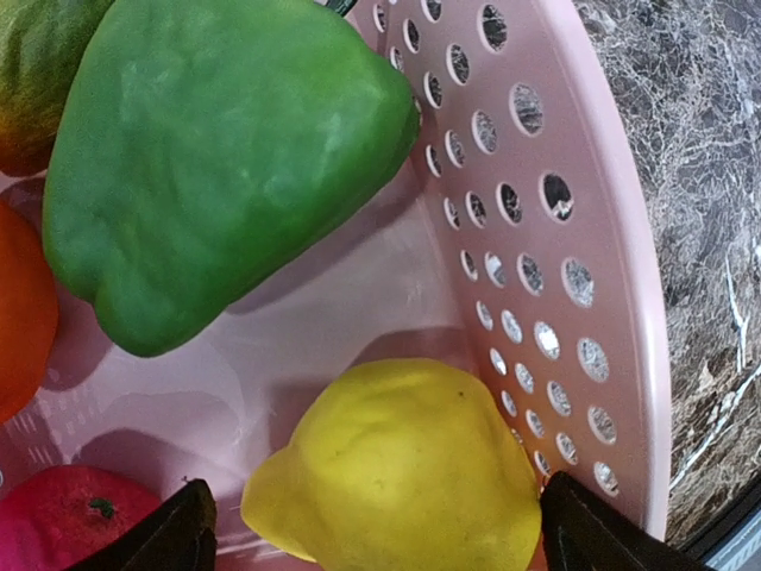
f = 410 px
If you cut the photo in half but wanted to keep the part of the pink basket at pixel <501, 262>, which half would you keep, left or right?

right

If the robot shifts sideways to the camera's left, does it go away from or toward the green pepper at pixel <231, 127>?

toward

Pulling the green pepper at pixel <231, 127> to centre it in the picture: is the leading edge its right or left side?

right

